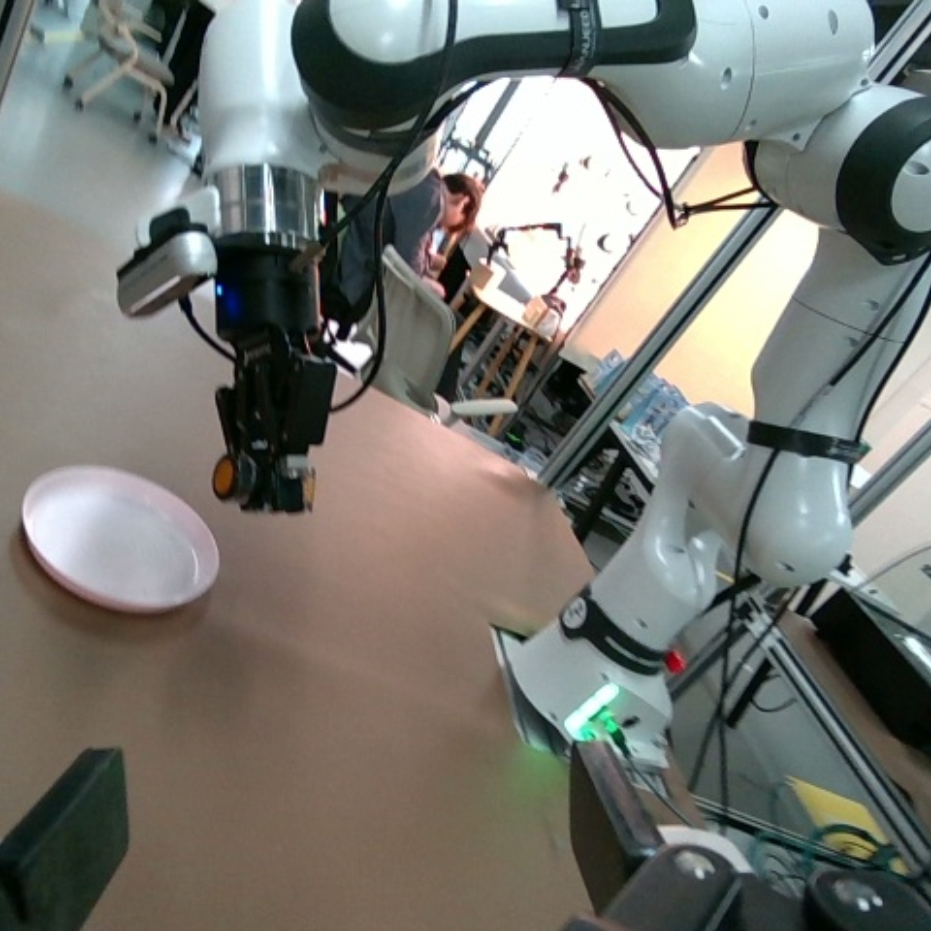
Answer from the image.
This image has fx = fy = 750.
Tell me whether the jaws would still fall short of the switch once pushed 71 centimetres along their axis.
A. No
B. Yes
-> A
Should the hand be moved left or right to match up with the switch?
A. right
B. left
-> B
Homework: given the wrist camera view, must the robot's hand move up or down to point directly at the switch?
A. up
B. down
-> A
